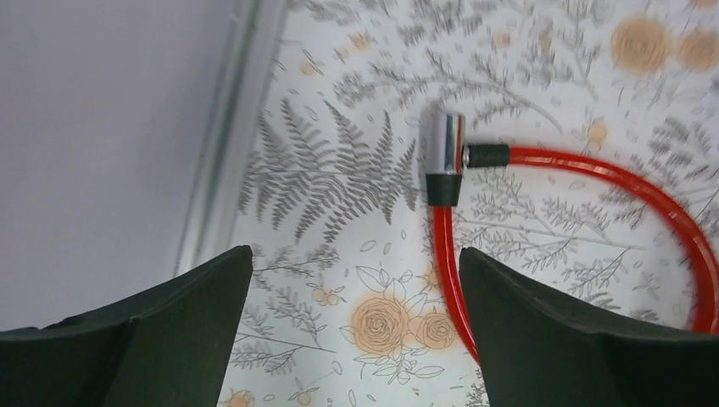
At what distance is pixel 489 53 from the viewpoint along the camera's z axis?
0.253 meters

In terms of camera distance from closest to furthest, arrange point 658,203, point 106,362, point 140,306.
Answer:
point 106,362
point 140,306
point 658,203

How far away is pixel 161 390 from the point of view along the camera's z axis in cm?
8.3

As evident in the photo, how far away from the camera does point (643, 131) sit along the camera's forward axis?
25.1cm

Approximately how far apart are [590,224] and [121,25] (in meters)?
0.362

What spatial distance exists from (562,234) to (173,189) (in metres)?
0.279

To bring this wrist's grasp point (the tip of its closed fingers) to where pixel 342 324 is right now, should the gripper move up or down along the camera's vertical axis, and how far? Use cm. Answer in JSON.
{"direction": "down", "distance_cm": 6.5}

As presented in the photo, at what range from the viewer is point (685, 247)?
0.249 meters

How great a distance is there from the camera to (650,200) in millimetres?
245

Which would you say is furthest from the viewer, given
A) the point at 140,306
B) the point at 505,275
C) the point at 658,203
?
the point at 658,203

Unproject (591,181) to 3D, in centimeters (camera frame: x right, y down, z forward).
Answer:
(16.1, -1.8, 25.3)

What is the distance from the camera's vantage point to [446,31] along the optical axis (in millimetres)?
253

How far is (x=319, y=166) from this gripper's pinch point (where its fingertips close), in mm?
122

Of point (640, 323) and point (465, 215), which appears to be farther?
point (465, 215)

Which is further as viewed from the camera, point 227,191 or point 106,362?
point 227,191

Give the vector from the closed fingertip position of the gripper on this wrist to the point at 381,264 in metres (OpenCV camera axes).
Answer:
(0.017, 0.022, 0.109)

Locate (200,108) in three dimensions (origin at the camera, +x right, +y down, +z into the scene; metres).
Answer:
(-0.116, -0.072, 0.262)

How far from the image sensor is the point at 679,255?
0.827 ft

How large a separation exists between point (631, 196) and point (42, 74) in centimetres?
43.0

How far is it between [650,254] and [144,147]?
36.8 centimetres

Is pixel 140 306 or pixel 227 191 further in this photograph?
pixel 227 191

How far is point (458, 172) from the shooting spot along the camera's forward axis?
0.234 metres

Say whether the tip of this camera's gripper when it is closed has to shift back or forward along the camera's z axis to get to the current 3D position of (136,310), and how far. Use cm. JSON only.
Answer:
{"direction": "back", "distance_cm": 6.8}

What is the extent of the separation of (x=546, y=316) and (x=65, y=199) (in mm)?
318

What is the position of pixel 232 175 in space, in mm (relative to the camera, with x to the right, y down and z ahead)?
(-92, -23, 261)

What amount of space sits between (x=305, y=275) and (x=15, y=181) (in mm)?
225

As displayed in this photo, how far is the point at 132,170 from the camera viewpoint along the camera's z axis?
0.859ft
